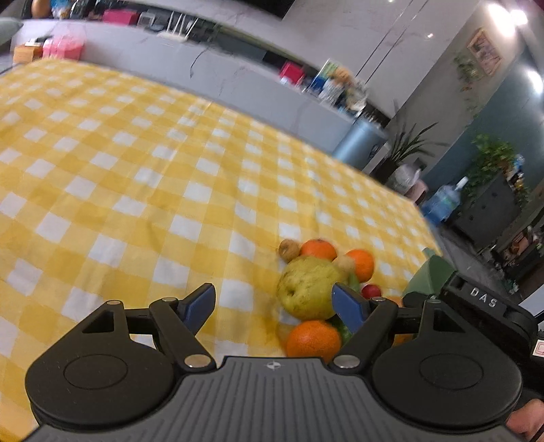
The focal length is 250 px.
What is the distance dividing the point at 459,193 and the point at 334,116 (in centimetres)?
153.9

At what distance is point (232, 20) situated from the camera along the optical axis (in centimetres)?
126.5

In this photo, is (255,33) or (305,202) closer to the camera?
(305,202)

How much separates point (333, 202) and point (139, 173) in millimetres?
305

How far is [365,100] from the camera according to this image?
1655mm

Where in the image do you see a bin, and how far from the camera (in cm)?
[359, 143], 149.6 cm

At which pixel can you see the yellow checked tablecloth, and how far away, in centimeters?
(136, 190), 23.6 centimeters

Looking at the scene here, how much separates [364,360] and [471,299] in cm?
11.7

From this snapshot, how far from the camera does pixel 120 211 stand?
0.693 feet

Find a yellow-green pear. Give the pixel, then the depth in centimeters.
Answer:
(308, 287), 20.5 centimeters

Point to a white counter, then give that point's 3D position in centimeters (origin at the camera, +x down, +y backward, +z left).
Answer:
(204,68), at (-98.1, -129.8, 42.4)

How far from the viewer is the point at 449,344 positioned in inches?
2.25

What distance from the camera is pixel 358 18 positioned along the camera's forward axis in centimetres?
124.0

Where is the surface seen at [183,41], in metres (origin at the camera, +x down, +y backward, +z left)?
(-1.149, -1.176, 0.554)

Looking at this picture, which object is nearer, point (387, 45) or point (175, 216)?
point (175, 216)

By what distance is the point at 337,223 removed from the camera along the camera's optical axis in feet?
1.275

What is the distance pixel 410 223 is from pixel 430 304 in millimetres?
568

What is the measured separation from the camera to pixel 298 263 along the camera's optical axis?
0.222 metres

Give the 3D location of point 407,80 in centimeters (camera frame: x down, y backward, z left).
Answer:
(-117.5, -156.6, -106.7)

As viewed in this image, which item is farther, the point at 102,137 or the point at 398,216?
the point at 398,216

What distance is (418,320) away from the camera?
8.5 cm
